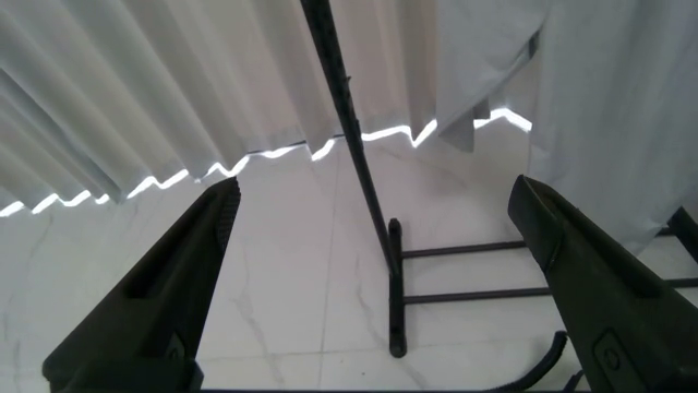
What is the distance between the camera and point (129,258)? about 1208 millimeters
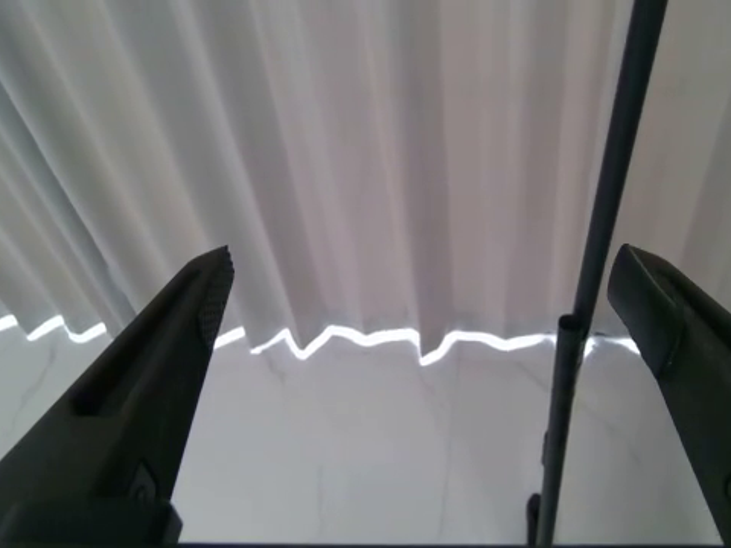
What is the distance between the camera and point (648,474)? about 1042 millimeters
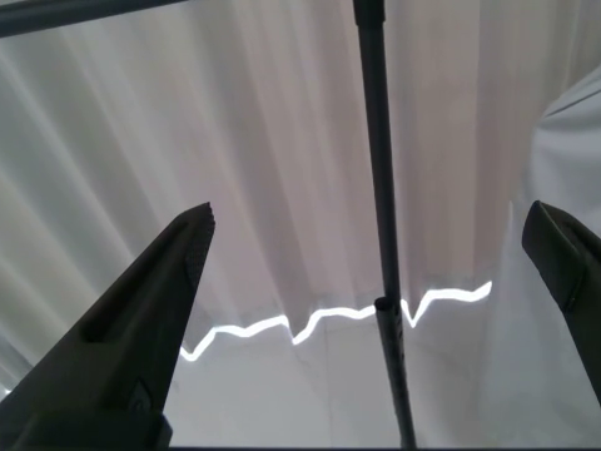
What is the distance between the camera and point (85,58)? about 892 millimeters
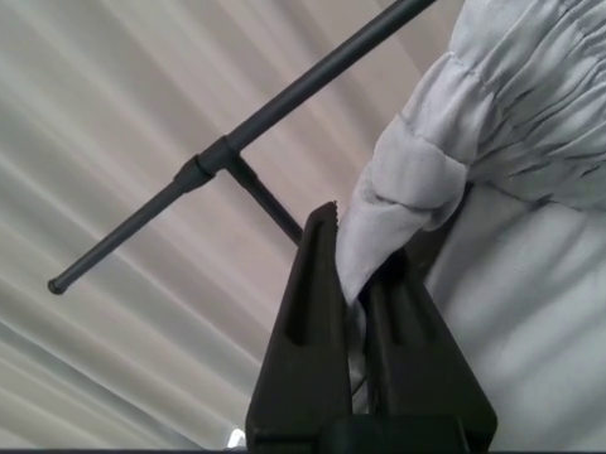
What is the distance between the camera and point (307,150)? about 1115 millimeters
